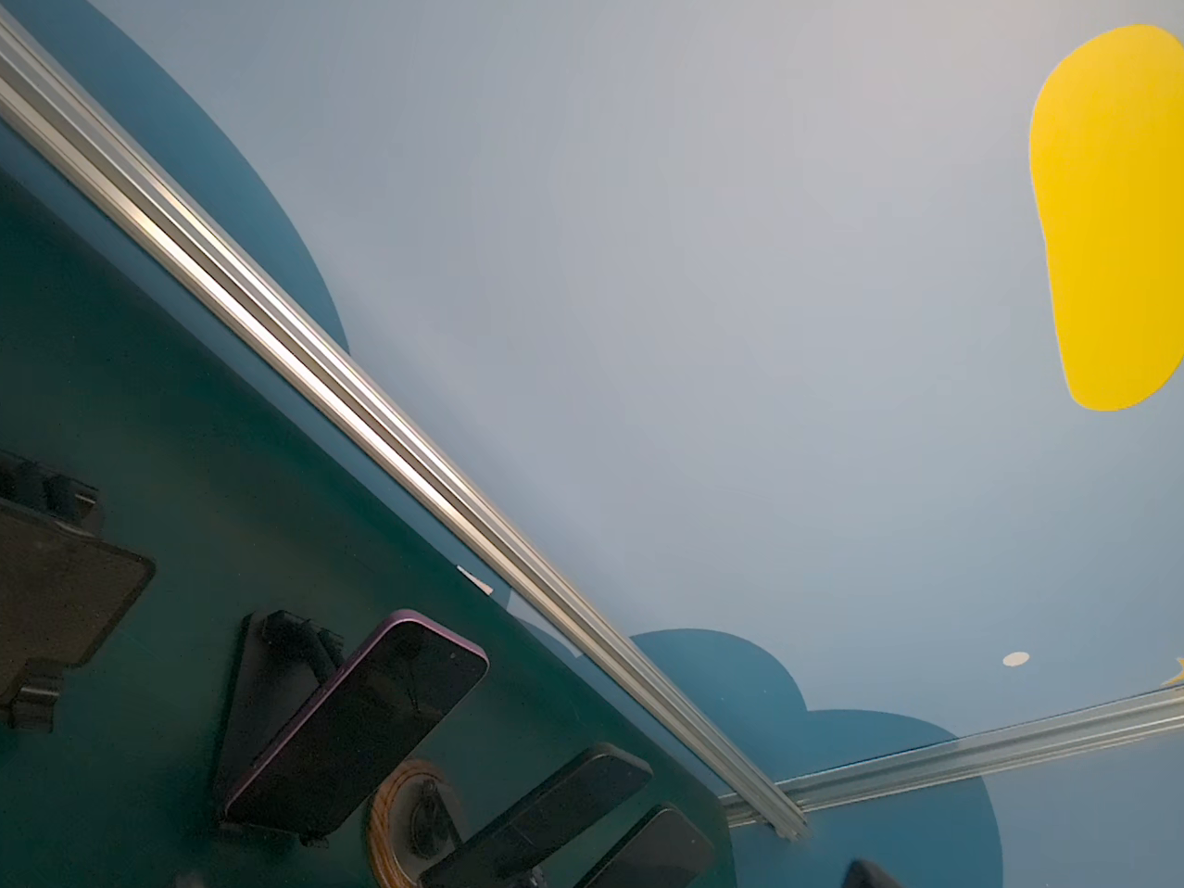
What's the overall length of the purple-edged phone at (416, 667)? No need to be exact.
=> Roughly 6 in
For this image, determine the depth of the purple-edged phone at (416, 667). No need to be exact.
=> Roughly 12 in
